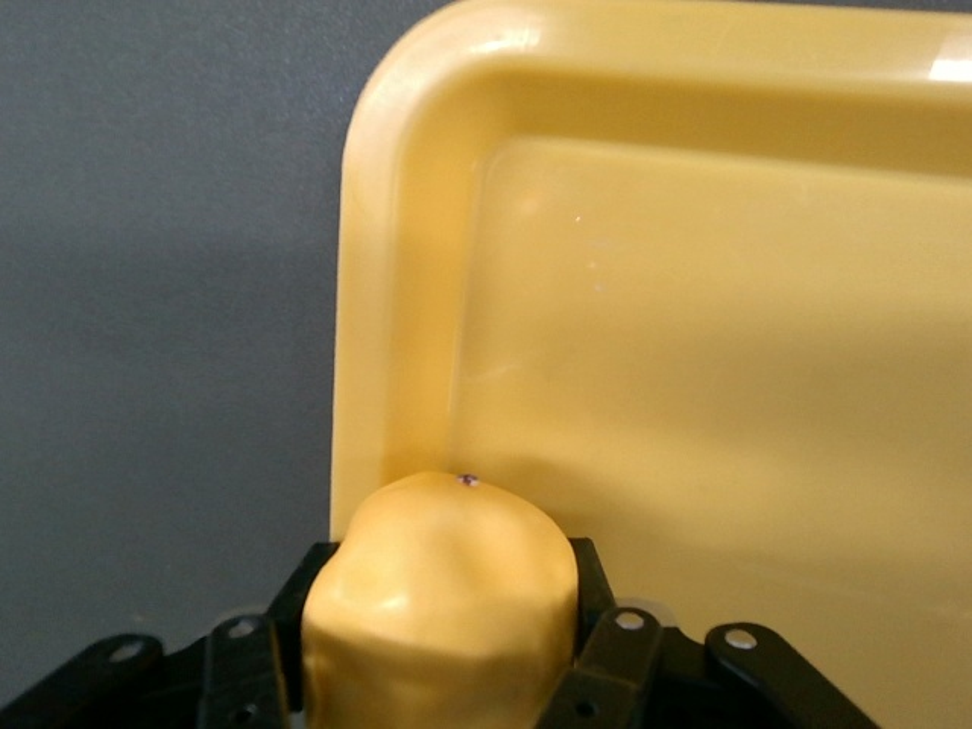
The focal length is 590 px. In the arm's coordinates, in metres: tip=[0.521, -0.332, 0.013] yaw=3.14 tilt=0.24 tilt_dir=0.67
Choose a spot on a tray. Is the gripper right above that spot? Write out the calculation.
Tray: at (656, 269)
Where the gripper would land: (467, 561)
Gap right in the image ≈ 0.052 m
Gap up in the image ≈ 0.088 m
Image right, in the arm's axes = (cos(yaw), sin(yaw)) = (cos(3.14), sin(3.14)) = (-1.000, 0.002)
Image up, in the arm's axes = (-sin(yaw), cos(yaw)) = (-0.002, -1.000)
Move = gap right * image right + gap up * image up = 0.052 * (-1.000, 0.002) + 0.088 * (-0.002, -1.000) = (-0.052, -0.088) m
Goal = tip + move = (0.521, -0.332) + (-0.052, -0.088) = (0.469, -0.420) m
Distance to move = sqrt((-0.052)^2 + (-0.088)^2) = 0.102 m
Lined up (within 0.02 m)? 0.102 >= 0.02, so no
